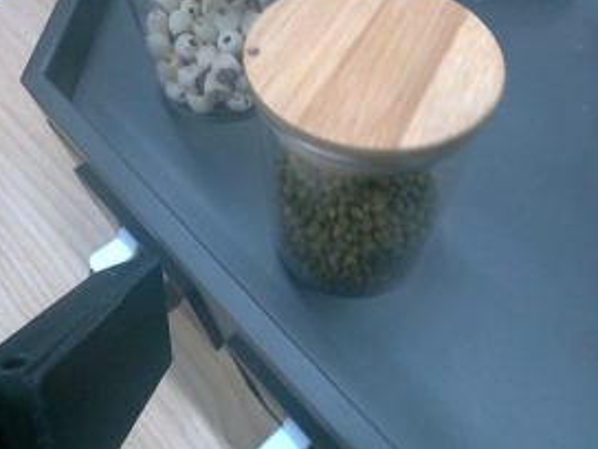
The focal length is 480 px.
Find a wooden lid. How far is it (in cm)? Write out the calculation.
Pixel: (401, 104)
Edge pixels: (247, 69), (504, 69)
Apparent span = 504 - 247 = 257 px
Physical span ~ 6.5 cm
Distance from the camera = focal length * physical span / apparent span = 480 * 6.5 / 257 = 12.1 cm
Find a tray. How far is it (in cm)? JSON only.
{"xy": [443, 386], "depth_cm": 16.7}
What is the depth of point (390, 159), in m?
0.11
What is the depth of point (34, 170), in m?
0.34
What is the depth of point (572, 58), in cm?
25.3
